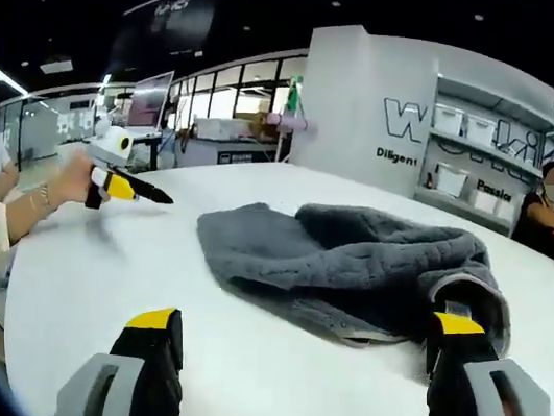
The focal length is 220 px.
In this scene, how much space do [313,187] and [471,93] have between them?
206.8cm

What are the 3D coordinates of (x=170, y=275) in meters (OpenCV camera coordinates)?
(-0.127, 0.078, 0.232)

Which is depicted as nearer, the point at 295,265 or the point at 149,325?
the point at 149,325

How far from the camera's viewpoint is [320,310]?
18.7 centimetres

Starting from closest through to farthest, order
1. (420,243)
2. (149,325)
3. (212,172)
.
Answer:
1. (149,325)
2. (420,243)
3. (212,172)

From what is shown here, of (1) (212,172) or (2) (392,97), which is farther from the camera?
(2) (392,97)

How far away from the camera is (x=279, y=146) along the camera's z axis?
268.4 centimetres

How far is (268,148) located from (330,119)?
0.877m

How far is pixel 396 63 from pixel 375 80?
391 mm

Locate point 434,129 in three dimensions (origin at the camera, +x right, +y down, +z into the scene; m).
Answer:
(1.318, -0.690, 1.449)

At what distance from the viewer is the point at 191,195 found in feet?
1.683

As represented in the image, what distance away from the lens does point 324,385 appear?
127 millimetres

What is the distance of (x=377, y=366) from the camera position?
141 millimetres

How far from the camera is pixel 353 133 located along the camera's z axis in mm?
2499

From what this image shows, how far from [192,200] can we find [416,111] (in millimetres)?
2594

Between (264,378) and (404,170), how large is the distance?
2.634 meters

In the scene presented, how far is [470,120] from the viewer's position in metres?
1.234

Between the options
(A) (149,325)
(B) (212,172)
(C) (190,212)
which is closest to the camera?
(A) (149,325)

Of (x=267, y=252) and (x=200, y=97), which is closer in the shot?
(x=267, y=252)

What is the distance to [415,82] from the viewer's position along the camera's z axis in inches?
75.05

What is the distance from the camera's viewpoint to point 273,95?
380.0 cm

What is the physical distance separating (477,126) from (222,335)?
2170mm

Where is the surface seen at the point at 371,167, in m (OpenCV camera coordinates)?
(1.136, -0.501, 2.468)
